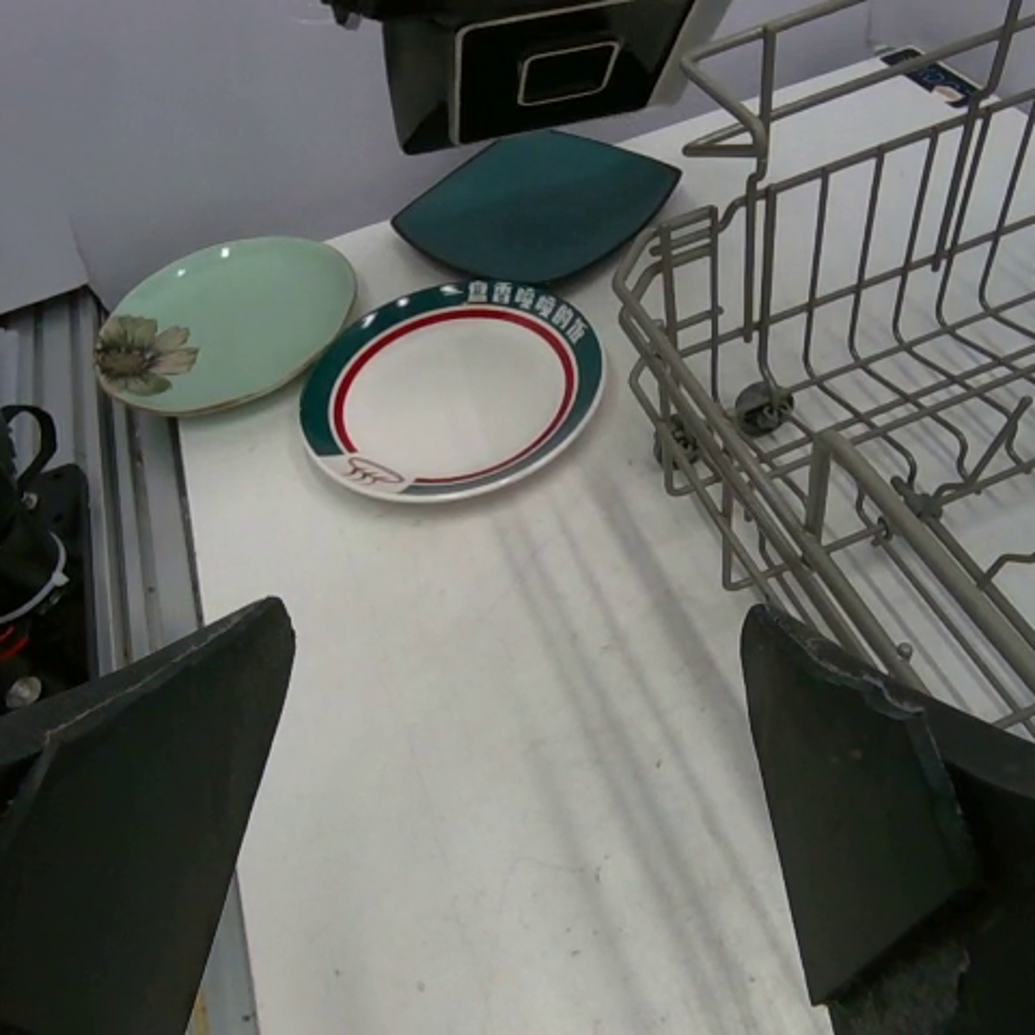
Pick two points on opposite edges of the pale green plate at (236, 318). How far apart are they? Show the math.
Actual size ~ 19.8 cm
Edges: (94, 369), (354, 282)
Size in pixels = sqrt((354 - 94)**2 + (369 - 282)**2) = 274 px
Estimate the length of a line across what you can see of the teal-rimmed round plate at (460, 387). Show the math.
Actual size ~ 19.8 cm
Edges: (305, 441), (599, 343)
Size in pixels = sqrt((599 - 305)**2 + (441 - 343)**2) = 310 px
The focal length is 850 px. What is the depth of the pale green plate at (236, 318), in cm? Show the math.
Depth = focal length * actual size / size in pixels = 850 * 19.8 / 274 = 61.4 cm
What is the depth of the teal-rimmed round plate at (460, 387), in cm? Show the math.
Depth = focal length * actual size / size in pixels = 850 * 19.8 / 310 = 54.3 cm
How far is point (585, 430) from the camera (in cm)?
53.1
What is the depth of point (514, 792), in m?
0.398
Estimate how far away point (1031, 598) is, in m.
0.410
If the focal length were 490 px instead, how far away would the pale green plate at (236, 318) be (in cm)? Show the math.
Depth = focal length * actual size / size in pixels = 490 * 19.8 / 274 = 35.4 cm
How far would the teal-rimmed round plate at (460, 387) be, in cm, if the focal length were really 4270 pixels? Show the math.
Depth = focal length * actual size / size in pixels = 4270 * 19.8 / 310 = 272.7 cm
